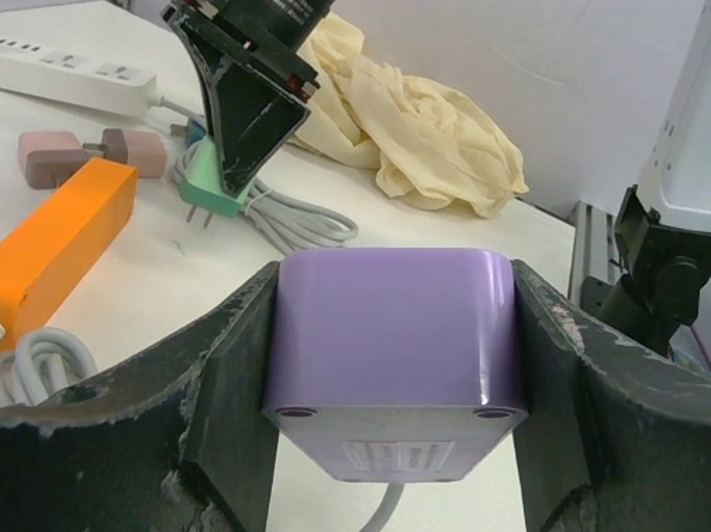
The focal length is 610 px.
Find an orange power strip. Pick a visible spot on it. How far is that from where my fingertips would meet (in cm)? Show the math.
Where the fingertips would meet: at (397, 273), depth ≈ 14.9 cm
Orange power strip: at (11, 292), depth ≈ 31.4 cm
Forward = object depth - fingertip depth = 31.4 - 14.9 = 16.5 cm
Right of the fingertips ≈ -20.3 cm
Down from the fingertips ≈ 3.1 cm
Distance = sqrt(forward^2 + right^2 + down^2) = sqrt(16.5^2 + (-20.3)^2 + 3.1^2) = 26.3 cm
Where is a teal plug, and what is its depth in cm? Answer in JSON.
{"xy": [203, 193], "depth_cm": 40.8}
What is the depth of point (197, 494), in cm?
7.8
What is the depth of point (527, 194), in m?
0.848
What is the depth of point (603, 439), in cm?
7.5
